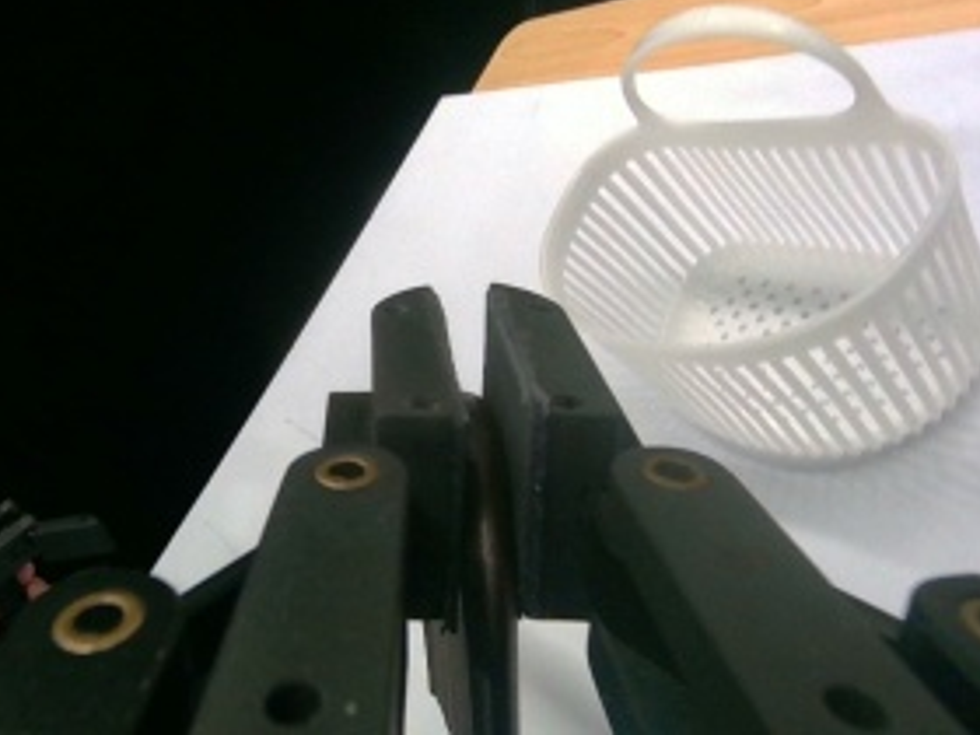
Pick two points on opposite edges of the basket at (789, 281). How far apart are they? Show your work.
True span ≈ 14.7 cm
Opposite edges: (634, 125), (963, 391)
Apparent span = sqrt((963 - 634)^2 + (391 - 125)^2) = 423 px
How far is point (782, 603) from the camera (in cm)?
5.3
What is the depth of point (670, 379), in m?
0.267
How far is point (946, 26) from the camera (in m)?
0.364
